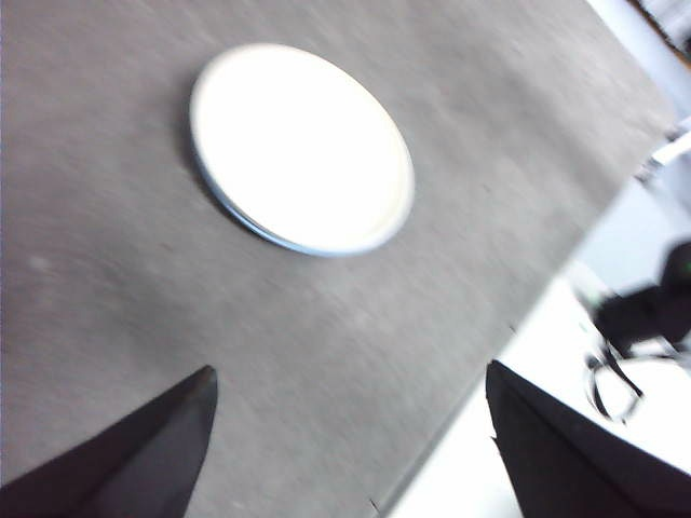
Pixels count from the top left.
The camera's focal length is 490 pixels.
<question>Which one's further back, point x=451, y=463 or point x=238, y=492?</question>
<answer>Point x=451, y=463</answer>
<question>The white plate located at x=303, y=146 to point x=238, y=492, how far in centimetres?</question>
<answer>29.3 cm</answer>
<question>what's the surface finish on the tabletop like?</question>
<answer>It's dark grey-brown with a mottled, speckled look.</answer>
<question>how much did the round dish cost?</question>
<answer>Can't tell from the photo.</answer>
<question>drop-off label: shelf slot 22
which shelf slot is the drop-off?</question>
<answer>Slot 22.</answer>
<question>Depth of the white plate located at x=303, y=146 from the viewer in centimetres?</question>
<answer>45.7 cm</answer>
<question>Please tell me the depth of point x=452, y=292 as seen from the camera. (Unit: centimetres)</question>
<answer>47.3 cm</answer>
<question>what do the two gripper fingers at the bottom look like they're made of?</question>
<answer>They look like dark plastic or rubber.</answer>
